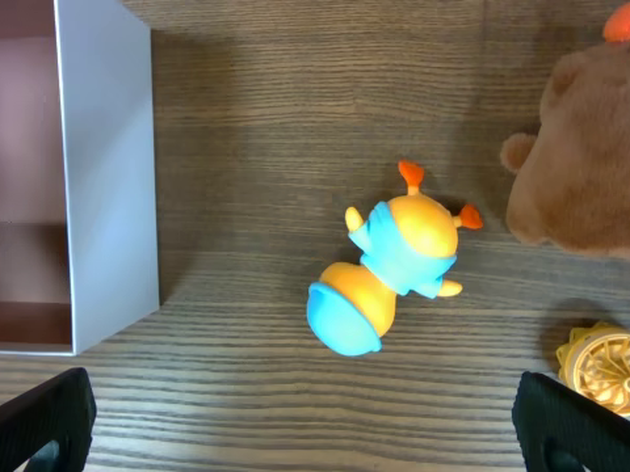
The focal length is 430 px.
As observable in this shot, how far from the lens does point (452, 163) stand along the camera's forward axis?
0.878 ft

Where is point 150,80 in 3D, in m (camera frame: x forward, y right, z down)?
(0.279, -0.109, -0.103)

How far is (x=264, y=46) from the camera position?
0.273 metres

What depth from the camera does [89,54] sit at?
0.214 metres

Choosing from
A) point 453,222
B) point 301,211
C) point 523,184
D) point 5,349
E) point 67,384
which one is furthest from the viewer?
point 301,211

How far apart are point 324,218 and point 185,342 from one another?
13.0 cm

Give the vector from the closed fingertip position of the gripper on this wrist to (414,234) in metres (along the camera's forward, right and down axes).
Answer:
(0.132, 0.054, -0.036)

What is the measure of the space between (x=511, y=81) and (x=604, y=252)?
0.387 feet

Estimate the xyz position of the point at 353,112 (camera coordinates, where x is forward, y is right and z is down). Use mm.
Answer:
(271, 25, -79)

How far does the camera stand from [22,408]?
0.236ft

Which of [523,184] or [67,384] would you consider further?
[523,184]

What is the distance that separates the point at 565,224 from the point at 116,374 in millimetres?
299

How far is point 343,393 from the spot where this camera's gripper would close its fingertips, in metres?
0.207

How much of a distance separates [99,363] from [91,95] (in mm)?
191

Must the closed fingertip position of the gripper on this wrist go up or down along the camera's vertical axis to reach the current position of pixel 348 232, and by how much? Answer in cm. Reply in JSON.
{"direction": "up", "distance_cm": 3.7}

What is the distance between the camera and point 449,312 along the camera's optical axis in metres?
0.276

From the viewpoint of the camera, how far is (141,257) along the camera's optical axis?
0.268 metres

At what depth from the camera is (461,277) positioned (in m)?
0.273

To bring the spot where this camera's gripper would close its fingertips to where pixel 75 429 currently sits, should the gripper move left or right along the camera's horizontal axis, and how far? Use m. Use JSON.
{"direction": "left", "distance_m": 0.048}

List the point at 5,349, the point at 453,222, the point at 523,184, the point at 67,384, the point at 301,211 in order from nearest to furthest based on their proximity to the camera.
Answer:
the point at 67,384 < the point at 5,349 < the point at 523,184 < the point at 453,222 < the point at 301,211

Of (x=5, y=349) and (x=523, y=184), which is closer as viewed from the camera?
(x=5, y=349)

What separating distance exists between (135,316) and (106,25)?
0.554 ft

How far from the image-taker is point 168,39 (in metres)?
0.278

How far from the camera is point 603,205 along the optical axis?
0.191 m

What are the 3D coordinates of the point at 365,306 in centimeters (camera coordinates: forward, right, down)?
(23.4, 2.8, 3.8)

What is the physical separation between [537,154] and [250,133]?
0.556ft

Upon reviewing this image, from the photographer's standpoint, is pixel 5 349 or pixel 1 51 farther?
pixel 1 51
